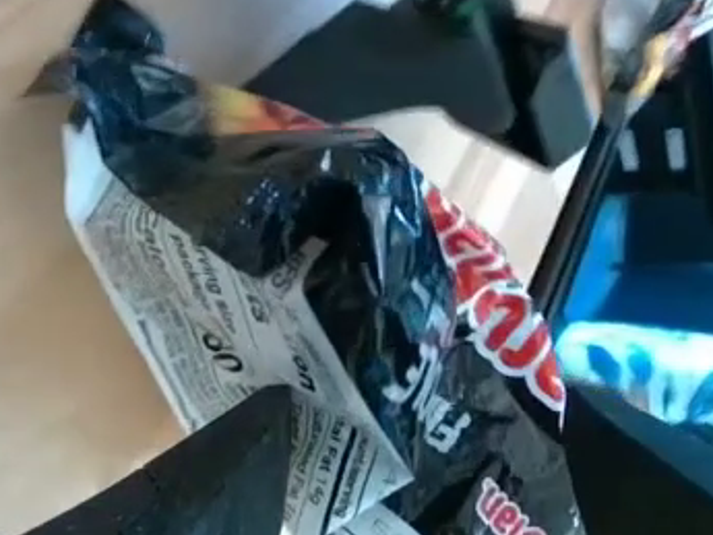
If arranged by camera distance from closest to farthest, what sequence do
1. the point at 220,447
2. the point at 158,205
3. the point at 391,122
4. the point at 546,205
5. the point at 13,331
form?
1. the point at 220,447
2. the point at 158,205
3. the point at 13,331
4. the point at 391,122
5. the point at 546,205

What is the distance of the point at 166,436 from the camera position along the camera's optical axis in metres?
0.176

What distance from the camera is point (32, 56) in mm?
142

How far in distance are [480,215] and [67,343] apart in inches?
7.58

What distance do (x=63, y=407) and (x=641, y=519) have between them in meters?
0.125

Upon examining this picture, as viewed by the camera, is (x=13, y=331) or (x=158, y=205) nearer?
(x=158, y=205)

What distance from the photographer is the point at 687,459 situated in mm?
76

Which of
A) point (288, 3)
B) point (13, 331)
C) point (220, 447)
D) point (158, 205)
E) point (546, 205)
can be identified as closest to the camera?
point (220, 447)

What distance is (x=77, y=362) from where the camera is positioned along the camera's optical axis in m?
0.154

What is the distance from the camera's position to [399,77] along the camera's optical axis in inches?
6.72

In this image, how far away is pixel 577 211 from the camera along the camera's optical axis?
390 millimetres

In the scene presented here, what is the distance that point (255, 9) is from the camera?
19.1cm

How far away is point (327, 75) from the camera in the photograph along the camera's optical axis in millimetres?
170

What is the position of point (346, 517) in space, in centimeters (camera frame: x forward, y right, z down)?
(11.1, -0.2, 4.2)

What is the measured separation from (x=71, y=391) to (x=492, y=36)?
13.7 centimetres

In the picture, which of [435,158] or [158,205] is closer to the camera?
[158,205]

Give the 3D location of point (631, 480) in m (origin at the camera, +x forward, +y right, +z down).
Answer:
(0.083, 0.035, 0.027)

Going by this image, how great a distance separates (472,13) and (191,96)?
0.083 meters

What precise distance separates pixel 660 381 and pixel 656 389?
3.3cm

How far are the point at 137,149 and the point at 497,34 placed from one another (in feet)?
0.339

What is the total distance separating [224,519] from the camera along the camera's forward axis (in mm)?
71

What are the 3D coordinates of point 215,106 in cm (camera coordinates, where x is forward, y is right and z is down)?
(13.0, -2.7, -3.1)

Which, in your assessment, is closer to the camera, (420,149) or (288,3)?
(288,3)
